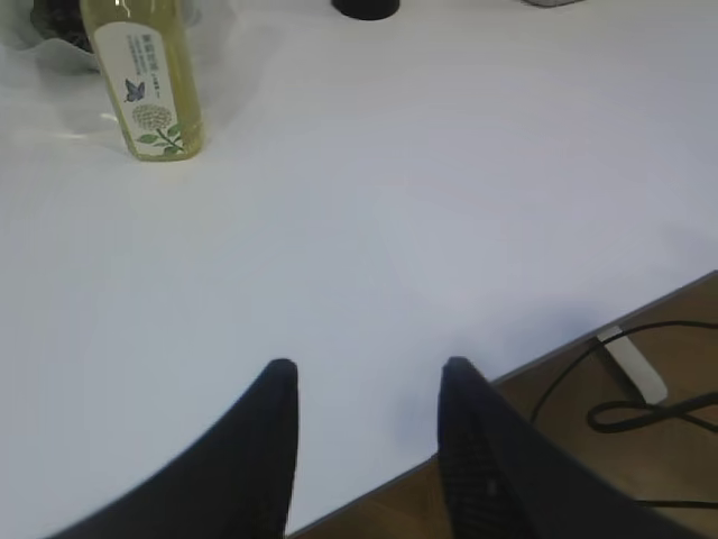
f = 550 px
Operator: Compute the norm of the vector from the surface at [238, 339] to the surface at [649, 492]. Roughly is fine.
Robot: It comes to 106 cm.
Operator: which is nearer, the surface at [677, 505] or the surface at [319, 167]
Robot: The surface at [319, 167] is in front.
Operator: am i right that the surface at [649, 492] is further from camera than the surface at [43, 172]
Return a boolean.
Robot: True
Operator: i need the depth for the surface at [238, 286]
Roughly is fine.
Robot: 40 cm from the camera.
